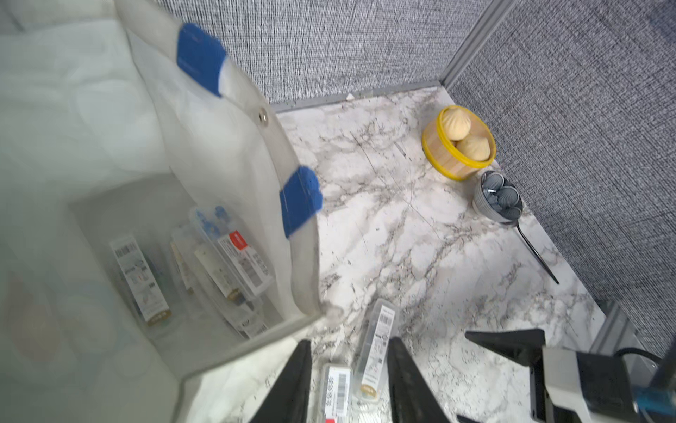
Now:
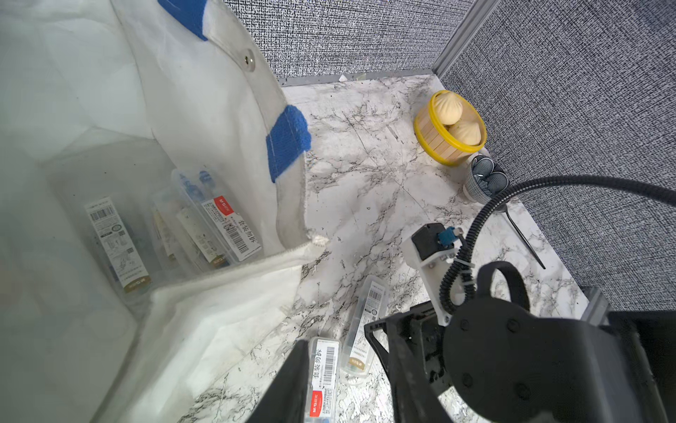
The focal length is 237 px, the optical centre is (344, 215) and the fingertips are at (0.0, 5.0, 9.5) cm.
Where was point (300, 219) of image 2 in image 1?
[315, 288]
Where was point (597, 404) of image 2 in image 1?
out of view
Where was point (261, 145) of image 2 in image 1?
[274, 198]
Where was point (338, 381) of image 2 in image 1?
[350, 408]
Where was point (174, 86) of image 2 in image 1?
[192, 135]
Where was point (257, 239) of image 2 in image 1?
[270, 273]
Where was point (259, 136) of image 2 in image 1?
[273, 189]
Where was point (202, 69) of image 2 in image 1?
[218, 120]
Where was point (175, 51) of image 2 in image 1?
[193, 105]
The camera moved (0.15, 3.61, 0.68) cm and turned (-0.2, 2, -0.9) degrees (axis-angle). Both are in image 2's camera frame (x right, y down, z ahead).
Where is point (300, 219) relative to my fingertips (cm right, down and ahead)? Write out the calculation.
Same point in image 1: (315, 288)
Lens distortion: small
With the camera's turn undone = (315, 288) rotated by (0.2, -2, 0.9) degrees = (305, 287)
Disparity in y = 287 - 219 = 68 px
Pixels from centre = 287 - 215 = 72 px
Depth = (focal length · move down - pixels from centre · move ahead) / disparity = (237 · 3.61 - 72 · 0.68) / 68 = (855.57 - 48.96) / 68 = 806.61 / 68 = 11.9 cm
Right of the camera = (x - centre x) · depth / focal length = (300 - 344) · 11.9 / 237 = -2.2 cm
Down from the camera = (y - centre y) · depth / focal length = (219 - 215) · 11.9 / 237 = 0.2 cm
From the fingertips = (right, down, depth) - fingertips = (-2.2, 0.2, 11.9) - (0.0, 5.0, 9.5) = (-2.2, -4.8, 2.4) cm
Between the fingers? no
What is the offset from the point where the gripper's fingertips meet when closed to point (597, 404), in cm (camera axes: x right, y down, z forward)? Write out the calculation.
Same point in image 1: out of view, so can't triangulate
Estimated depth ≈ 8.7 cm
Right of the camera ≈ 9.4 cm
Down from the camera ≈ 6.5 cm
From the fingertips = (right, down, depth) - fingertips = (9.4, 6.5, 8.7) - (0.0, 5.0, 9.5) = (9.4, 1.5, -0.8) cm
Between the fingers? no
